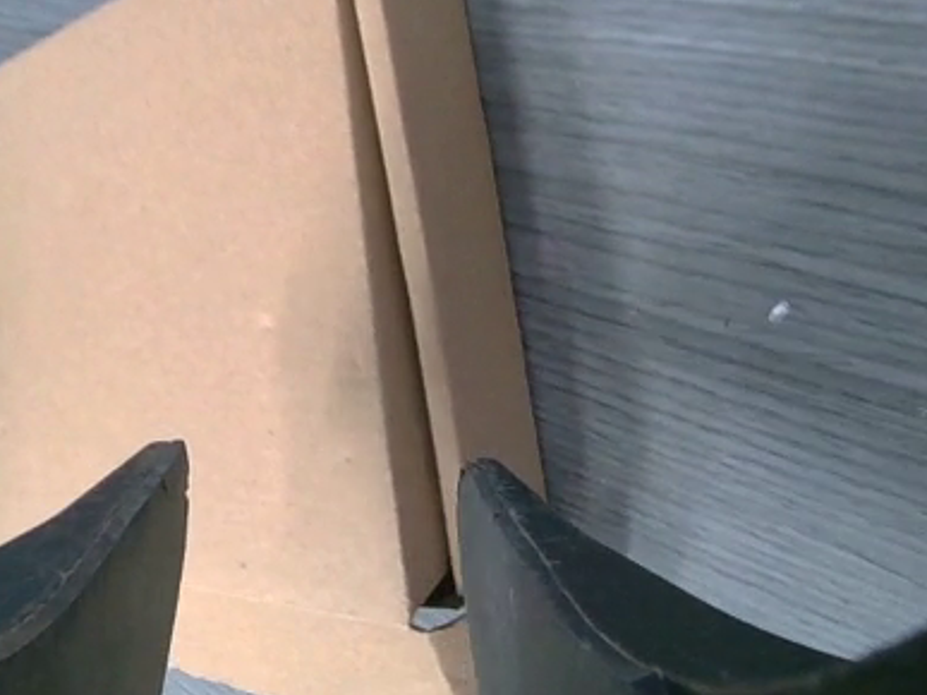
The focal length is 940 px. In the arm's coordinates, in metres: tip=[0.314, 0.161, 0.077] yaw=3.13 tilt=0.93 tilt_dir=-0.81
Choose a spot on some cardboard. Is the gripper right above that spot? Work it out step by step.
Cardboard: at (202, 224)
Spot straight below the gripper: (428, 425)
Gap right in the picture: about -0.057 m
Gap up in the picture: about 0.031 m
Picture right, in the arm's axes = (cos(yaw), sin(yaw)) = (cos(3.13), sin(3.13)) = (-1.000, 0.012)
Picture up, in the arm's axes = (-sin(yaw), cos(yaw)) = (-0.012, -1.000)
Move = gap right * picture right + gap up * picture up = -0.057 * (-1.000, 0.012) + 0.031 * (-0.012, -1.000) = (0.057, -0.032) m
New position = tip + move = (0.314, 0.161) + (0.057, -0.032) = (0.371, 0.129) m
Length of the move = sqrt(0.057^2 + (-0.032)^2) = 0.065 m
Lined up (within 0.02 m)? 0.065 >= 0.02, so no
